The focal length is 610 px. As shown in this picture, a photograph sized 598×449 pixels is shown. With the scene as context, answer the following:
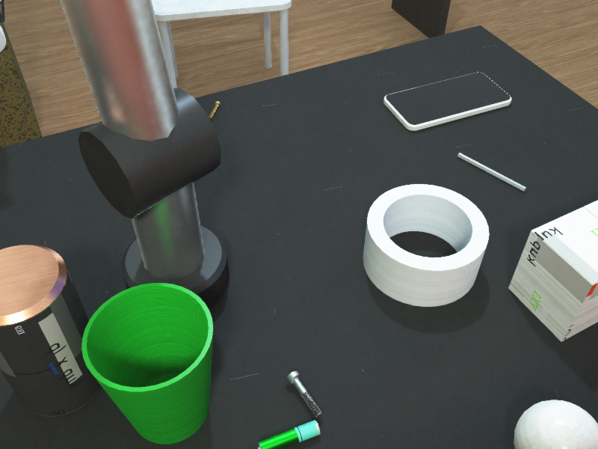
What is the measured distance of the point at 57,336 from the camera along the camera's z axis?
394 mm

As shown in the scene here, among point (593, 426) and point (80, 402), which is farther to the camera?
point (80, 402)

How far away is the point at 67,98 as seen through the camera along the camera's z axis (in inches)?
91.61

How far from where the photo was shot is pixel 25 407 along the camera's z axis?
45.0 cm

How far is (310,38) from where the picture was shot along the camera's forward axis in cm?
264.9

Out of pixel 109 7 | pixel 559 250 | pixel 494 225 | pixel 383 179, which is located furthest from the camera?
pixel 383 179

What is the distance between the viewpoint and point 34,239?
1.887 ft

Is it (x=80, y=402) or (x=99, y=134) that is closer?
(x=99, y=134)

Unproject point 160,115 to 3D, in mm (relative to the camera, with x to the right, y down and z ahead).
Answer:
(-90, -71, 396)

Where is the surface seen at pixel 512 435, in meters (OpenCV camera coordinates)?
(0.154, 0.152, 0.441)

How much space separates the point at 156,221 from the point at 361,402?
0.204 meters

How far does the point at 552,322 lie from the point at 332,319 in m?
0.179

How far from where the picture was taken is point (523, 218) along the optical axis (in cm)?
59.7

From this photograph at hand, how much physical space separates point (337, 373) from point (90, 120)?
1.983 metres

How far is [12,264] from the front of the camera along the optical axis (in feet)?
1.291

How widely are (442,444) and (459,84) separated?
46.1cm

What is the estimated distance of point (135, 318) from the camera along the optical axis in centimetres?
42.6
